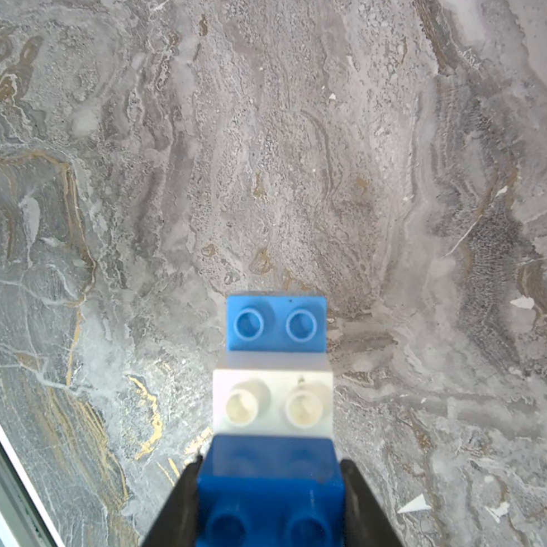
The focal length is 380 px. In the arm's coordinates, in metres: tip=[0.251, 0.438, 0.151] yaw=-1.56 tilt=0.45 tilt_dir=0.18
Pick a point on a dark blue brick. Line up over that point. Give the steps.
Dark blue brick: pixel (267, 527)
Spot straight below the gripper: (275, 485)
Error right in the picture ≈ -0.001 m
Error up in the picture ≈ 0.000 m
Picture right, in the arm's axes = (cos(yaw), sin(yaw)) = (cos(-1.56), sin(-1.56)) = (0.011, -1.000)
Picture up, in the arm's axes = (-sin(yaw), cos(yaw)) = (1.000, 0.011)
Move = error right × picture right + error up × picture up = -0.001 × (0.011, -1.000) + 0.000 × (1.000, 0.011) = (0.000, 0.001) m
Goal = tip + move = (0.251, 0.438) + (0.000, 0.001) = (0.251, 0.439) m
Distance to move = √(0.000² + 0.001²) = 0.001 m
Lined up already (within 0.02 m)? 0.001 < 0.02, so yes
